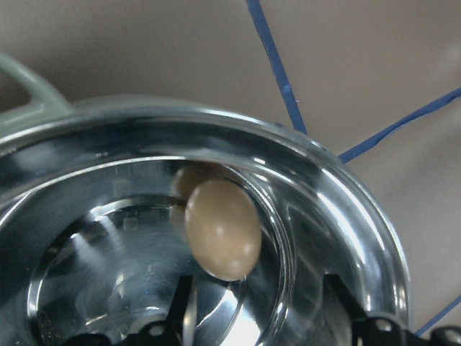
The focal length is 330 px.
the tan egg at (223, 227) aperture needed: 4.2cm
